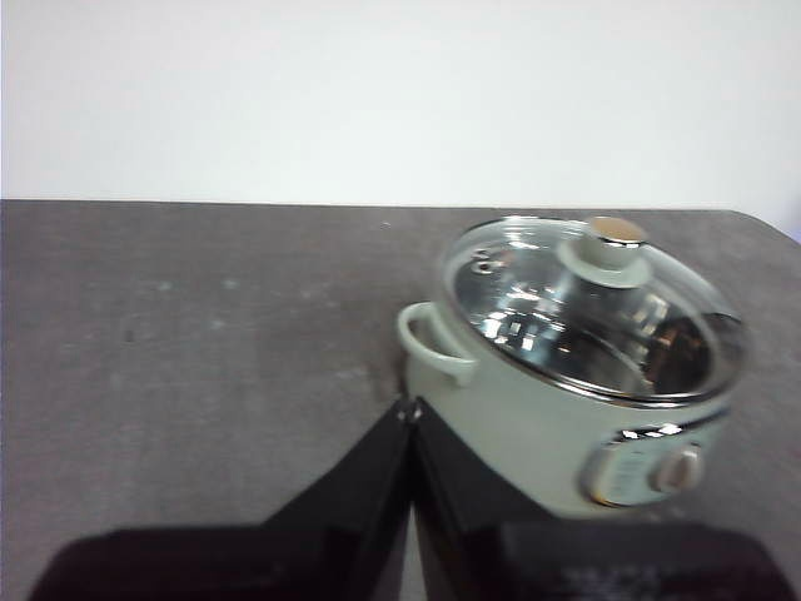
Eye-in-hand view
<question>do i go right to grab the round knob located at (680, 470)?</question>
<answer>Yes</answer>
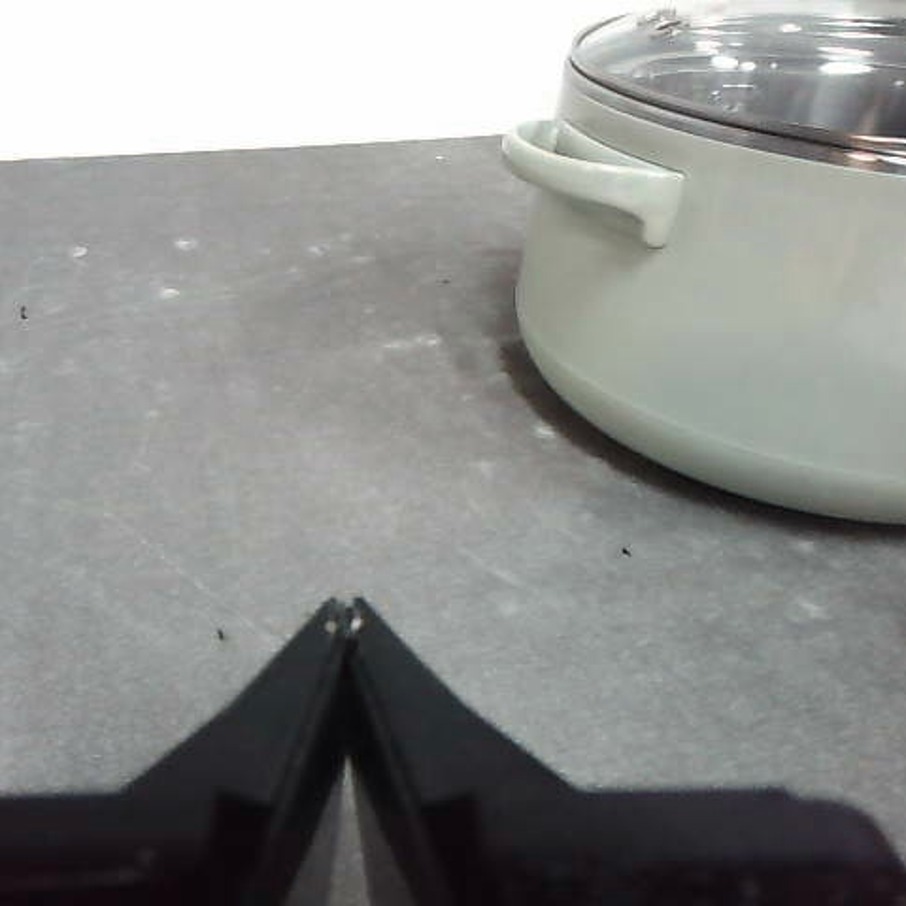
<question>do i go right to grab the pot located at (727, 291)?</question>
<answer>Yes</answer>
